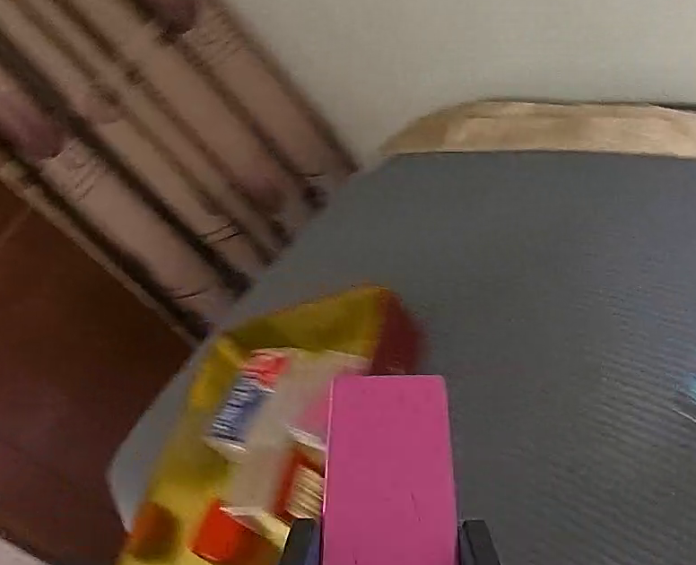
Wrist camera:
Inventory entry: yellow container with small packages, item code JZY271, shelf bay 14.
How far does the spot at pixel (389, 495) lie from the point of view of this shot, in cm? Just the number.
11.5

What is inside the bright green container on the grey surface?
The container is yellow, not green; it holds small boxes or packages.

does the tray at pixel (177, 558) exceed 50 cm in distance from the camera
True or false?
false

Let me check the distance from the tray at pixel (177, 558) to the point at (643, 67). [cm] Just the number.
57.4

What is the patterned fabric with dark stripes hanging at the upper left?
Curtain

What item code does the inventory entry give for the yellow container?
JZY271

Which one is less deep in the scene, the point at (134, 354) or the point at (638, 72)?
point at (638, 72)

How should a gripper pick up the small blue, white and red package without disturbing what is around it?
Grip it gently by its sides and lift it straight up, clear of the neighbouring items.

